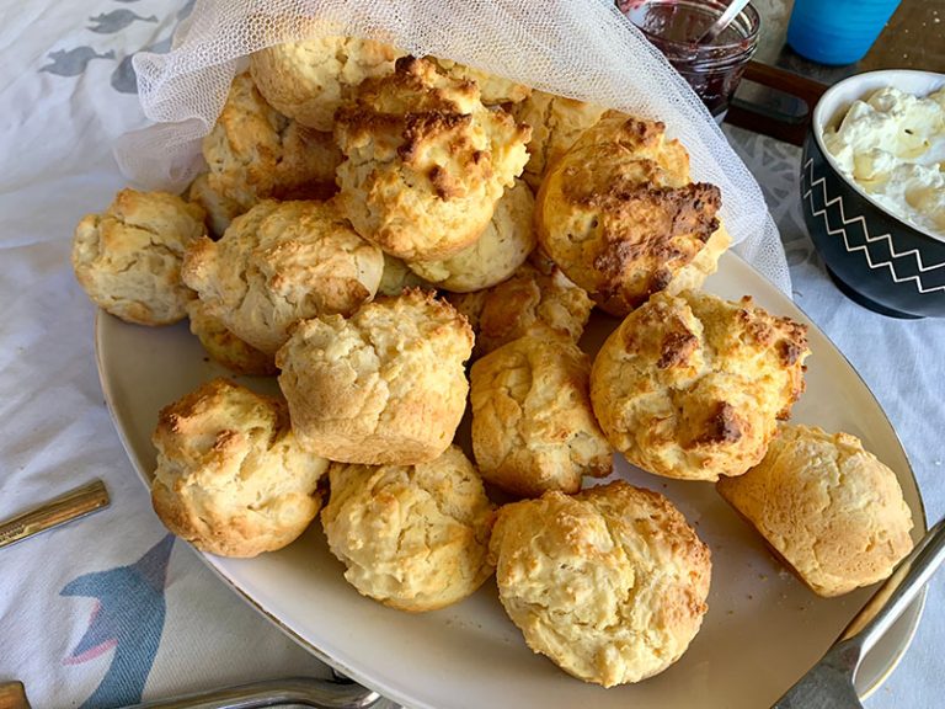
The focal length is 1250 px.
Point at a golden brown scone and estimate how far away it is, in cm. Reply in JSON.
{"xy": [603, 579], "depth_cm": 36.9}
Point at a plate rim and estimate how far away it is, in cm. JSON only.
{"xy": [370, 682], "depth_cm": 37.6}
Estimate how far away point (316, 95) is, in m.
0.421
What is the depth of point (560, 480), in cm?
40.3
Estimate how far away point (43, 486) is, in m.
0.448
